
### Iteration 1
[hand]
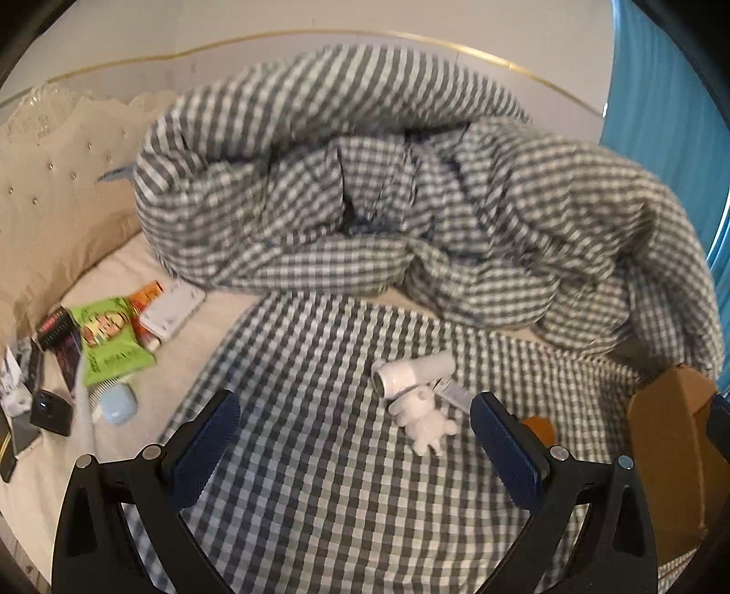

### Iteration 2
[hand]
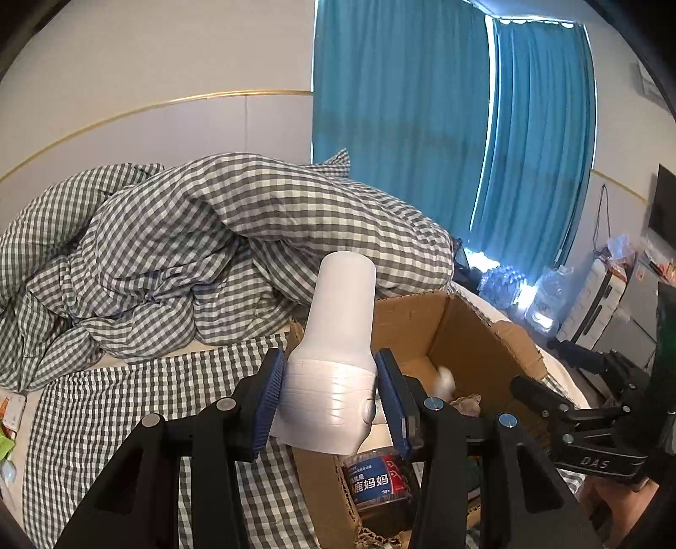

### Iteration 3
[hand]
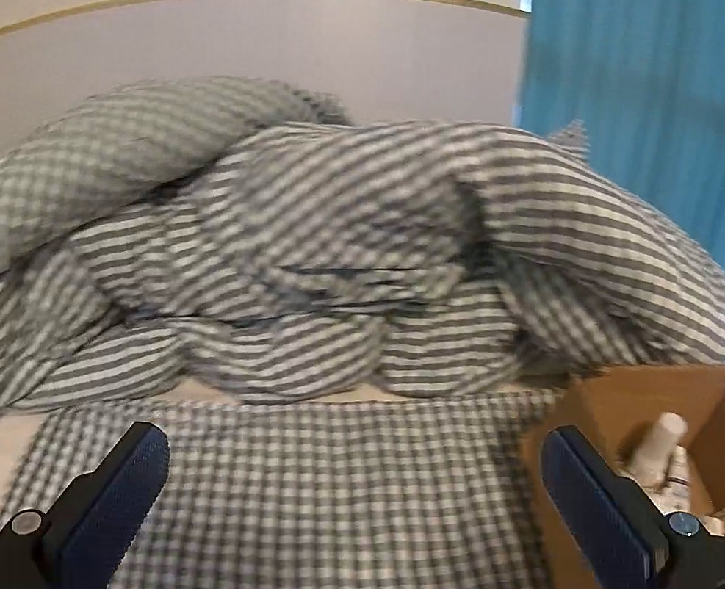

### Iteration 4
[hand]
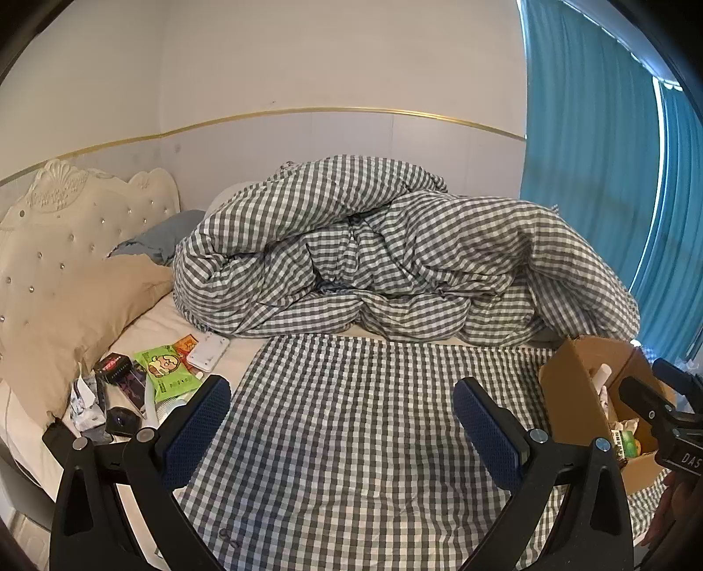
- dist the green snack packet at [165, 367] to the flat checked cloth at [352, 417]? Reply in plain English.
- The vector from the green snack packet at [165, 367] to the flat checked cloth at [352, 417] has a length of 37.5 centimeters.
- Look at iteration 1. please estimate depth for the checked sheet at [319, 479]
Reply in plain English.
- As far as I can tell, the checked sheet at [319, 479] is 23.7 centimeters from the camera.
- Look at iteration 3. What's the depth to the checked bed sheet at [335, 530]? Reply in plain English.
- The checked bed sheet at [335, 530] is at a depth of 41.4 centimeters.
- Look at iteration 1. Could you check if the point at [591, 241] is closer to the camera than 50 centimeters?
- Yes.
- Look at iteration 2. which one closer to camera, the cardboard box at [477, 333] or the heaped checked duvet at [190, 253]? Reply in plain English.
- Of the cardboard box at [477, 333] and the heaped checked duvet at [190, 253], nearest the camera position is the cardboard box.
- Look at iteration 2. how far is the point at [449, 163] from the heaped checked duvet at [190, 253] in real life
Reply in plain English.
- The actual distance between the heaped checked duvet at [190, 253] and the point at [449, 163] is close to 194.5 centimeters.
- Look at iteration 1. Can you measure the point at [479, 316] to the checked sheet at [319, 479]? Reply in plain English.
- distance from the point at [479, 316] to the checked sheet at [319, 479] is roughly 31.0 centimeters
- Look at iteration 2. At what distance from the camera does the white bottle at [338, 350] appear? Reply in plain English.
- The depth of the white bottle at [338, 350] is 10.6 centimeters.
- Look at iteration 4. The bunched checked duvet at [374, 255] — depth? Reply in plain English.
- The depth of the bunched checked duvet at [374, 255] is 58.1 centimeters.
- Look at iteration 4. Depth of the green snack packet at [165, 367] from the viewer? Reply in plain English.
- Looking through the camera, the green snack packet at [165, 367] is about 44.7 centimeters away.
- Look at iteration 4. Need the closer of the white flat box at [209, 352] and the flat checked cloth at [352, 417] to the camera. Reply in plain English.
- Of the two, the white flat box at [209, 352] and the flat checked cloth at [352, 417], the one nearest the camera is the flat checked cloth.
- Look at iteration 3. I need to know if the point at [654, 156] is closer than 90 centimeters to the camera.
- No.
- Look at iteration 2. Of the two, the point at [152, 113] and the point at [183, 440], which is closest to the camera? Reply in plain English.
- Of the point at [152, 113] and the point at [183, 440], the lower depth value goes to the point at [183, 440].
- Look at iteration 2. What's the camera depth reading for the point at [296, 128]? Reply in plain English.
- The distance between the camera and the point at [296, 128] comes out to 111.7 centimeters.
